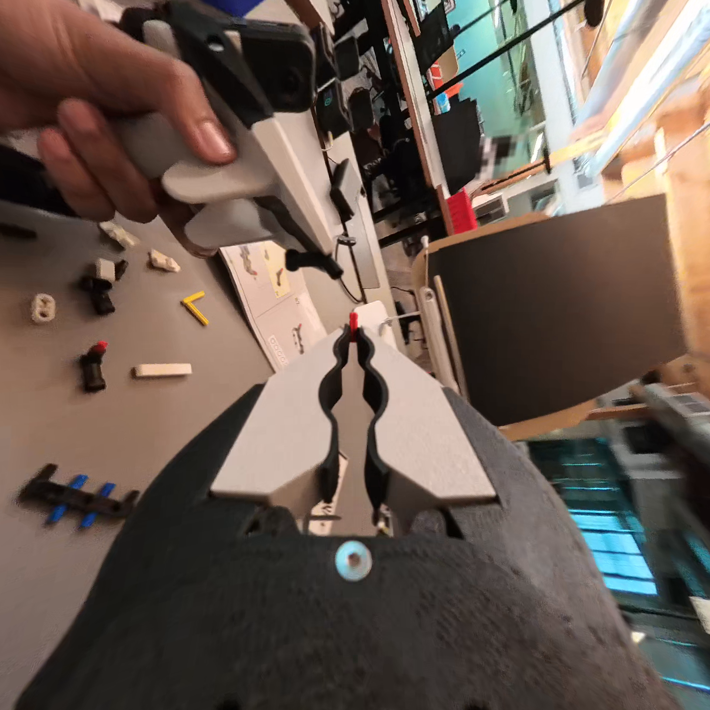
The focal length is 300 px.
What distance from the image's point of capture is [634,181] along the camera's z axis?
4435 mm

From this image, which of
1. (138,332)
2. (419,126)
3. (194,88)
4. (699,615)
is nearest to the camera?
(194,88)

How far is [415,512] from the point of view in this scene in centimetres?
6.9

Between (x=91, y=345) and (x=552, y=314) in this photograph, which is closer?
(x=91, y=345)

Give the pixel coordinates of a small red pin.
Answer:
(352, 322)

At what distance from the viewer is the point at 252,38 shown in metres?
0.184

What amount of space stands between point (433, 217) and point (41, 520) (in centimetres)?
212.3

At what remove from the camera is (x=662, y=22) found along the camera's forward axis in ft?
9.675

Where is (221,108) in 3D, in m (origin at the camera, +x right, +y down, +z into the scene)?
(-0.062, -0.115, 0.139)

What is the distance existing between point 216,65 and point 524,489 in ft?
0.648

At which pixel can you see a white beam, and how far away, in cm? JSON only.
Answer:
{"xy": [161, 370], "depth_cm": 22.0}

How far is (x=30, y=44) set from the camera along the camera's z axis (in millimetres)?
116

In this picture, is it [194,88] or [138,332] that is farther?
[138,332]

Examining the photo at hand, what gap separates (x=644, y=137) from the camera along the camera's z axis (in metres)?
4.526

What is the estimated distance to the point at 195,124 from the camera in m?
0.128

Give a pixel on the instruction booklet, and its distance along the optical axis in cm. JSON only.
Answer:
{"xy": [269, 303], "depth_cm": 33.8}

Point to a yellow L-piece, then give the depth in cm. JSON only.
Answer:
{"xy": [193, 309], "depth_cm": 25.5}

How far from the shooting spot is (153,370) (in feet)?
0.705

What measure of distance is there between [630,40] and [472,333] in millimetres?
4928

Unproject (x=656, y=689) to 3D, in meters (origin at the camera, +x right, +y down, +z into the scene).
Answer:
(0.041, 0.046, 0.041)

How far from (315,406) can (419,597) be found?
5.1 cm
